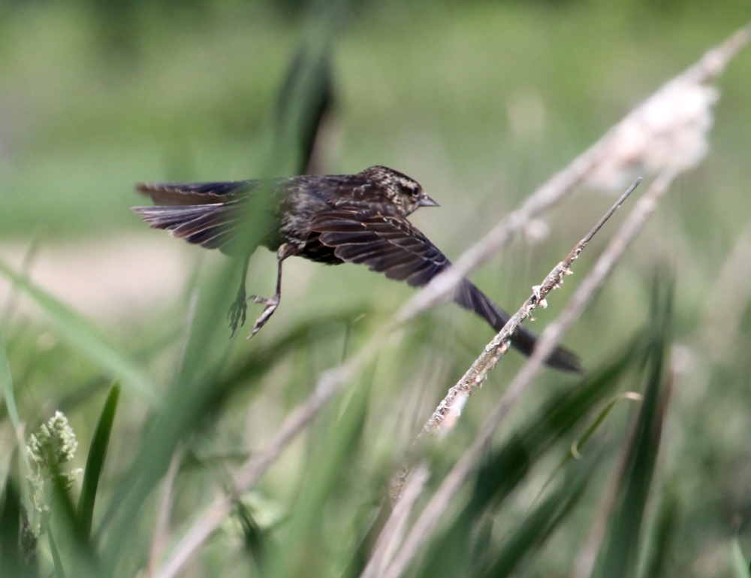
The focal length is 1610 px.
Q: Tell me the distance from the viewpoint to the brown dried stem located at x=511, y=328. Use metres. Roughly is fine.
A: ~0.89 m
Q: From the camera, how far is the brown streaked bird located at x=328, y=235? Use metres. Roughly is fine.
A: ~0.89 m
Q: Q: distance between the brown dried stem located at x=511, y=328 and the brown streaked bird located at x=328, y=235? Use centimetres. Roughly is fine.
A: ~11 cm
